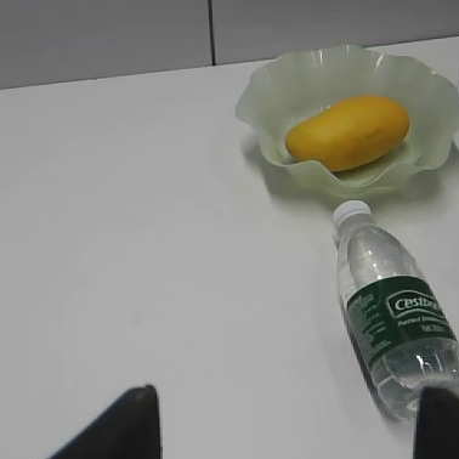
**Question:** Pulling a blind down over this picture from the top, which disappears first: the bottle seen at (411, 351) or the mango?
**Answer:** the mango

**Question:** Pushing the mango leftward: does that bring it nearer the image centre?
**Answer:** yes

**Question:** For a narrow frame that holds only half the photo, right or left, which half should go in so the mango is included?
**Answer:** right

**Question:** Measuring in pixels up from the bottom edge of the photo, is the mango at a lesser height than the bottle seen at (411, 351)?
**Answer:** no

